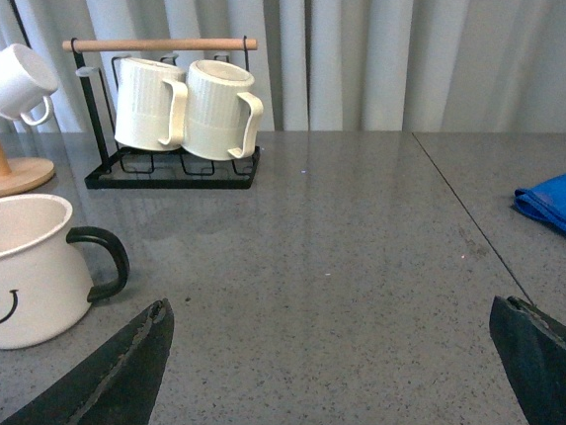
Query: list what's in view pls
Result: There are several white mugs, a black wire rack with a wooden bar, a round wooden base, a folded cloth and dark gripper fingers on a speckled grey countertop.
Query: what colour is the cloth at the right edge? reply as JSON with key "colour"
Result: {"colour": "blue"}
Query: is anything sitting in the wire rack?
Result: Yes, two white mugs are in the rack.
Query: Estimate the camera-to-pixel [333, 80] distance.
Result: 0.71 m
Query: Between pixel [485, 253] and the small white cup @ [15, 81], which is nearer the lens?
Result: pixel [485, 253]
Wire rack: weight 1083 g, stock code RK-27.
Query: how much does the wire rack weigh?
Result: The wire rack weighs 1083 g.
